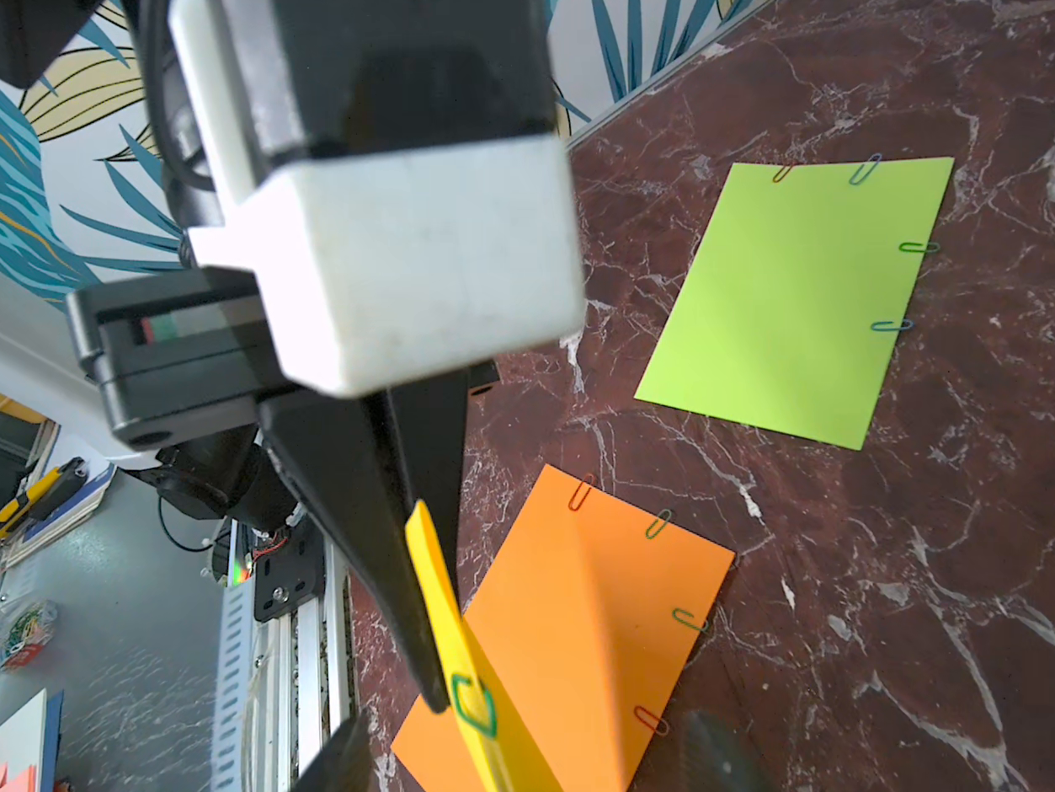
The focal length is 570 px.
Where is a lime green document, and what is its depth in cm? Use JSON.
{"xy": [796, 300], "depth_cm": 39.0}
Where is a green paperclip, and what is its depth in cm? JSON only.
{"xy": [474, 704], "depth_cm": 11.5}
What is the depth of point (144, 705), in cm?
50.8
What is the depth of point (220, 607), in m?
0.523
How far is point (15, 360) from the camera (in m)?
0.329
